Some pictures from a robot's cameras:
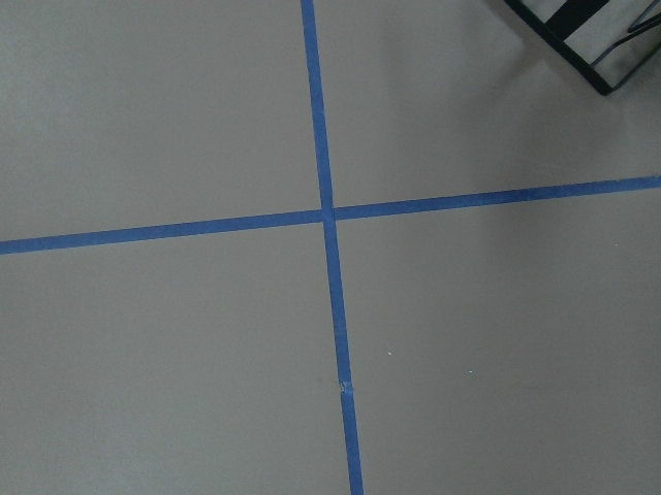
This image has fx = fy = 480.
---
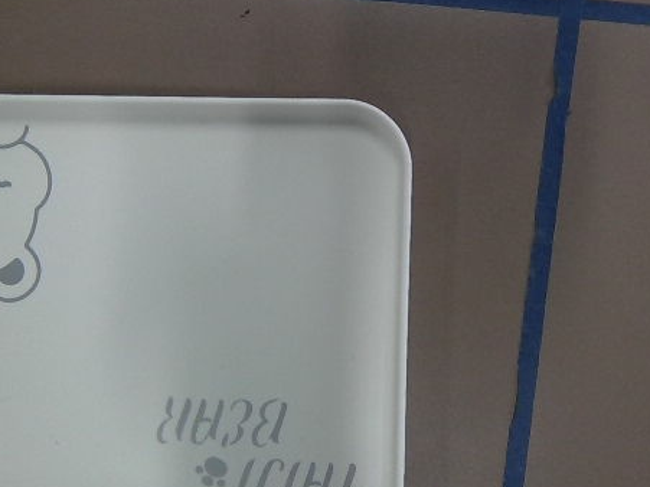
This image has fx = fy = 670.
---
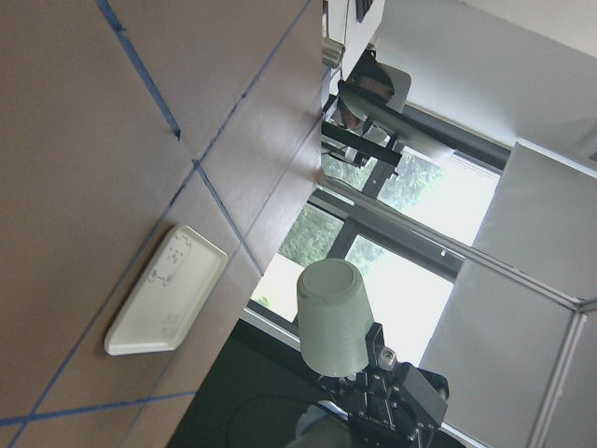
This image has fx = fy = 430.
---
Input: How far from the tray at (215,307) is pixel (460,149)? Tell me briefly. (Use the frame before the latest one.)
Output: roughly 5.7 inches
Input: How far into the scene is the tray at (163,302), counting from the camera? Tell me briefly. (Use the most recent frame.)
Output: Close to 30.5 inches.
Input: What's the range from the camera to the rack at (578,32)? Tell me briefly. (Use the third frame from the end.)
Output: Around 15.3 inches.
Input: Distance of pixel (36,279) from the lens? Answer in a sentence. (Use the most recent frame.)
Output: It's about 17.7 inches away.
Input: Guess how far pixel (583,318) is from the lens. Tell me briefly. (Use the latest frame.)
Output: About 49.9 inches from the camera.
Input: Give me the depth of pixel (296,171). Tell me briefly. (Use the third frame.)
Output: Roughly 46.7 inches.
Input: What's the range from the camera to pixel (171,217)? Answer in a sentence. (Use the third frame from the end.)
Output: Its depth is about 14.8 inches.
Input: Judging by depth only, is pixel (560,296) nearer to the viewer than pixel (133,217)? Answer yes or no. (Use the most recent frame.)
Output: No
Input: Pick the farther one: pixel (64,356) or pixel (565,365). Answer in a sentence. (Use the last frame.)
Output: Pixel (565,365), it's more distant.
